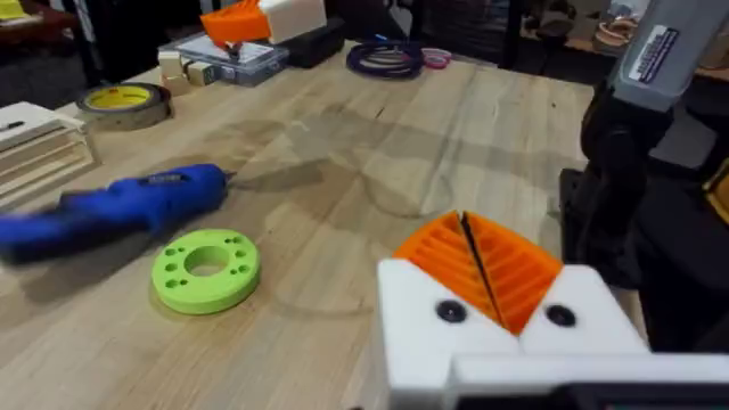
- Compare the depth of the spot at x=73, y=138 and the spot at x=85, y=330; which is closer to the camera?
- The spot at x=85, y=330.
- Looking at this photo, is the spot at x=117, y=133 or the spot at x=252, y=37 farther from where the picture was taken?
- The spot at x=117, y=133.
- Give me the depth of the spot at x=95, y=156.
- 484 millimeters.
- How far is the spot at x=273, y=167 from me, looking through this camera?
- 518 millimeters.
